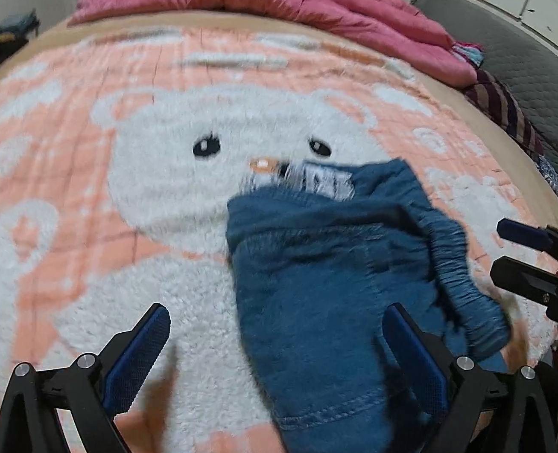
Query: Quick one: the surface at x=360, y=157 or the surface at x=168, y=37, which is farther out from the camera? Answer in a sentence.
Result: The surface at x=168, y=37 is further.
Query: The surface at x=441, y=354 — depth? Tell me briefly.
Result: Looks like 6.9 centimetres.
Query: How much deeper does the surface at x=204, y=85 sit in the image than the surface at x=351, y=367? Answer in a sentence.
Result: The surface at x=204, y=85 sits 18.5 centimetres further back.
Query: What's the depth of the surface at x=270, y=386 in this frame? Tell me briefly.
Result: Maybe 10.5 centimetres.
